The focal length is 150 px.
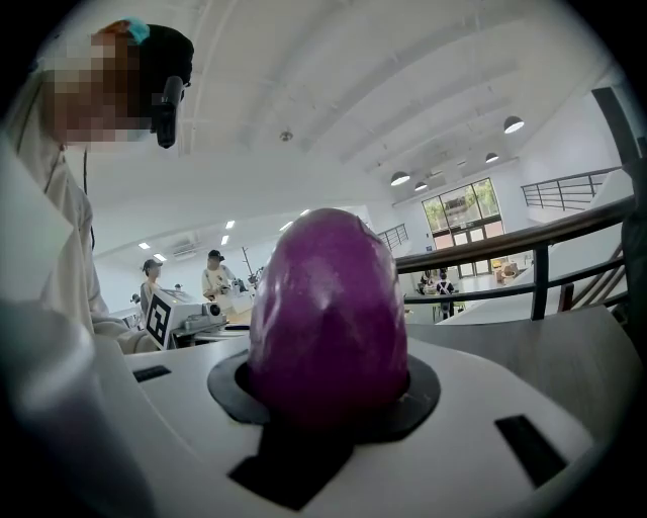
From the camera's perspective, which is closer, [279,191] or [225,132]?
[225,132]

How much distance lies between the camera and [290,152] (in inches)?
124.30

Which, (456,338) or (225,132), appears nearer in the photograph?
(456,338)

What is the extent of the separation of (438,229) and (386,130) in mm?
5576

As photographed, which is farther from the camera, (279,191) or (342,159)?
(342,159)

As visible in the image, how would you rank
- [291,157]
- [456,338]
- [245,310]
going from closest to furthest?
[456,338], [245,310], [291,157]

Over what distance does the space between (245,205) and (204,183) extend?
31.66 inches

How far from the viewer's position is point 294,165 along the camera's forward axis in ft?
10.728

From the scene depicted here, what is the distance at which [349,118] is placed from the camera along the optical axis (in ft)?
9.045

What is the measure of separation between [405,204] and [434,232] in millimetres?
1984

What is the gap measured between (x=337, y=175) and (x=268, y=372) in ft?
15.747

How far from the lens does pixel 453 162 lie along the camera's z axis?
13.936 feet

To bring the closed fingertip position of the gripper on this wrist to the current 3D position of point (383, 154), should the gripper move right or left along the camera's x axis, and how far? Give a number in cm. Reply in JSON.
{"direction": "right", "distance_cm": 195.0}

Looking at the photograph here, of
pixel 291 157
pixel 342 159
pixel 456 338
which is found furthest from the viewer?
pixel 342 159

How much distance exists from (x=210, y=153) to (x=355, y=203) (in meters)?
4.102

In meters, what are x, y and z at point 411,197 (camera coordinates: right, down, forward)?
(4.072, -2.575, 6.374)

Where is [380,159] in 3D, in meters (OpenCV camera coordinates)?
(1.925, -3.238, 4.646)

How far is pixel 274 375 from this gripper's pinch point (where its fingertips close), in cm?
6.0

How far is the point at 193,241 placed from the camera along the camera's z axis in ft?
17.228

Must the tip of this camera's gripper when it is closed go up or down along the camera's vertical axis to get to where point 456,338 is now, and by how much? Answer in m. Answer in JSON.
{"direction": "down", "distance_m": 0.250}

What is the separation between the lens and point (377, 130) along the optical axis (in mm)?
3283

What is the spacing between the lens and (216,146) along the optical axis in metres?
2.073

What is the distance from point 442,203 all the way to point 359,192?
4673 mm

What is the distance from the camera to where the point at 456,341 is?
0.385 metres

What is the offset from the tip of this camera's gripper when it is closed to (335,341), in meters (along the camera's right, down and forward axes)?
(0.010, -0.023, -0.059)

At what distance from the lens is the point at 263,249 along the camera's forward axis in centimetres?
723.9

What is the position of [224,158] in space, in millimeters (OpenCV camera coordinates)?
(-1824, -1719, 2224)
